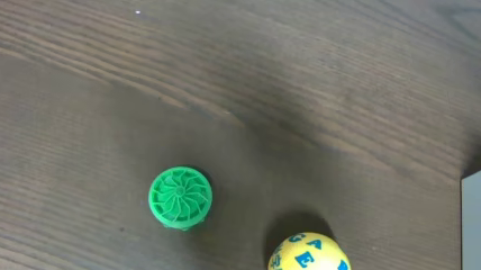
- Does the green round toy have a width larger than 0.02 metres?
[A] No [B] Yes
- [B]
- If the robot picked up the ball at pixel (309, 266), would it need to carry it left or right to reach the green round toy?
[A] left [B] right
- [A]
